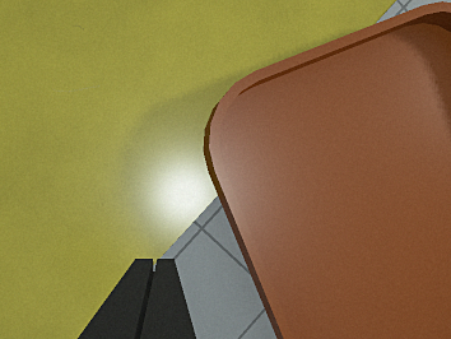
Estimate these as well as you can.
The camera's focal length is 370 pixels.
Determine the axial distance between the fingertips and the tray located at (385, 221).
=> Around 8.3 centimeters to go.
What is the current distance between the fingertips and the point at (443, 242)?
=> Something like 15.9 centimeters.
How far to go forward till I'm level with the point at (157, 228)?
=> Around 7.1 centimeters forward.
side-to-side offset of the tray located at (385, 221) from fingertips
=> 9.9 centimeters right to line up with the tray located at (385, 221).
does the gripper's pointing line pass within 1 centimeter of the point at (157, 228)
(Y/N)
=> N
